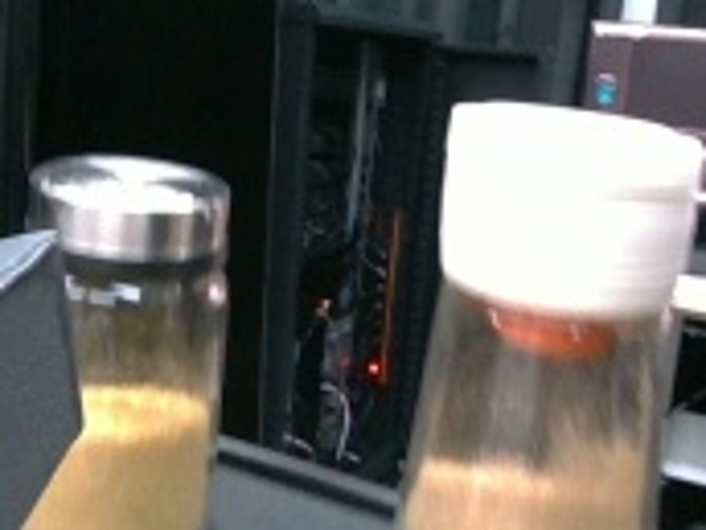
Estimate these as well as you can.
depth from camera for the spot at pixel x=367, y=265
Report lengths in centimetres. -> Somewhere near 224.3 centimetres.
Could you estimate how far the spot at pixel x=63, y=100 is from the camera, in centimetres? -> Around 133.8 centimetres.
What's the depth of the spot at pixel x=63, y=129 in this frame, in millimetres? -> Looks like 1345 millimetres.
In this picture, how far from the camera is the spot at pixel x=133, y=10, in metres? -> 1.372 metres.
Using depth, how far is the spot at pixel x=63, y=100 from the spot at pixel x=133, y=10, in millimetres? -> 177 millimetres
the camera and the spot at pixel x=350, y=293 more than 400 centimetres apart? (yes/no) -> No.
